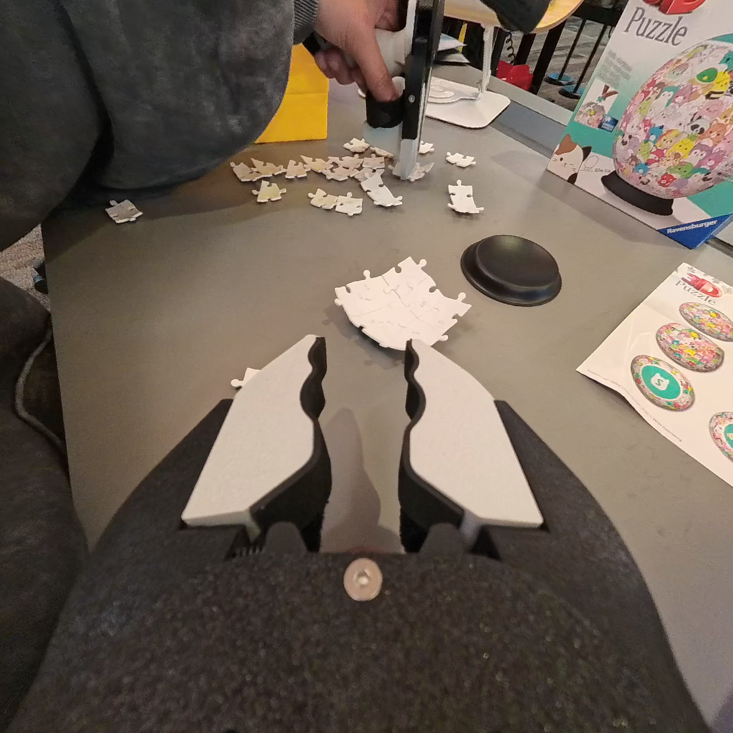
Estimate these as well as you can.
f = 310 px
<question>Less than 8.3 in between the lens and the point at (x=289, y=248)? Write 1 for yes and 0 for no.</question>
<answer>0</answer>
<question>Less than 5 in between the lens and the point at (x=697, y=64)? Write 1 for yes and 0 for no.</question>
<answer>0</answer>
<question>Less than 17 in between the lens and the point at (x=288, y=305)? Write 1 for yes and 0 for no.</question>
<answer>1</answer>
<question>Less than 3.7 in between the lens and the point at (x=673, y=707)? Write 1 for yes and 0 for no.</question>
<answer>1</answer>
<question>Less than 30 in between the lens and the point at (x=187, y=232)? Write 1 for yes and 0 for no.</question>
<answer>1</answer>
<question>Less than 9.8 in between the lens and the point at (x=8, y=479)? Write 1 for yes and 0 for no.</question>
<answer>1</answer>
